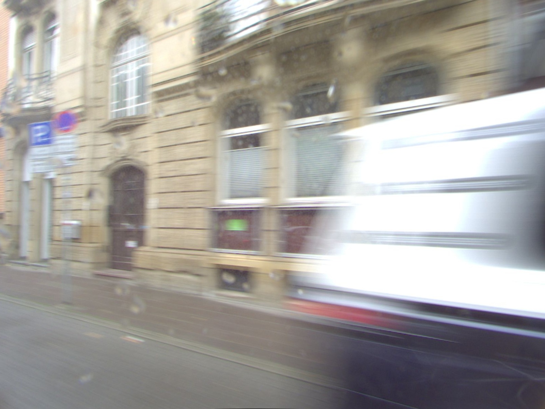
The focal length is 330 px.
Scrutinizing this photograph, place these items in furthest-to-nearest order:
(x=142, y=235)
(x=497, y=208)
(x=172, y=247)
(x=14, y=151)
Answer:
(x=14, y=151) > (x=142, y=235) > (x=172, y=247) > (x=497, y=208)

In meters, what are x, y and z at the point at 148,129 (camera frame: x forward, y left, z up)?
(7.44, 2.82, 1.62)

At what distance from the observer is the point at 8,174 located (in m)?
10.2

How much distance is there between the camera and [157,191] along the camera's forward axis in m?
7.02

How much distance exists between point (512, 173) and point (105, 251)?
338 inches

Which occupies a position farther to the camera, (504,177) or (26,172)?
(26,172)

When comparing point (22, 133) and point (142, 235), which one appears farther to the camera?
point (22, 133)

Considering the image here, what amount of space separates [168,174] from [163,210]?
719 mm

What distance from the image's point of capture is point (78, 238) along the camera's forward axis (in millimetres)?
8271

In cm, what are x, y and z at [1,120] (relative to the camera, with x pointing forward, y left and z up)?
(1022, 864, 256)

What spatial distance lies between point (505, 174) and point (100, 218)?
8.65m

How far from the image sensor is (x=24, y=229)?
10.2 metres

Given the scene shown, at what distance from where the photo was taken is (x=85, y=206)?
8153mm

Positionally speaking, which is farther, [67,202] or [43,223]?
[43,223]

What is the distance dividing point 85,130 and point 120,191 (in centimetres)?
171

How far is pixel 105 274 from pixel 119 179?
227 cm

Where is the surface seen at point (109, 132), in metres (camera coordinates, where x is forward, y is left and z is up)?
(8.11, 4.06, 1.72)

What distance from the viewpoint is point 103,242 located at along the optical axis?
26.6 feet

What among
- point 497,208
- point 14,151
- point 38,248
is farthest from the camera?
point 14,151

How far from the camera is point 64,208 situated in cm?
866

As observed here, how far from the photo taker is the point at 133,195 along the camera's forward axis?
26.1 ft

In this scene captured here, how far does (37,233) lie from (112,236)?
309 cm

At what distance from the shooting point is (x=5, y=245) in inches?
390
